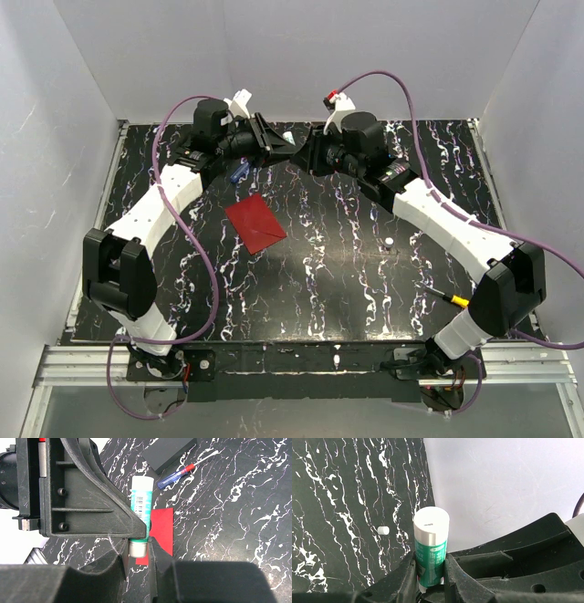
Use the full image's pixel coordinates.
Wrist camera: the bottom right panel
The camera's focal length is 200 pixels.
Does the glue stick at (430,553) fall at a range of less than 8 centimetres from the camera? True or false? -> false
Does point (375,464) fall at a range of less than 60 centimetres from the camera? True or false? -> true
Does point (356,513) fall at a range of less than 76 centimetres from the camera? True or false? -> true
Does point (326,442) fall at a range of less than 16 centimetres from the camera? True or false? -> false
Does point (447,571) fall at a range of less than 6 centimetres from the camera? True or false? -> false
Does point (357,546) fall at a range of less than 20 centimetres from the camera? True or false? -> false
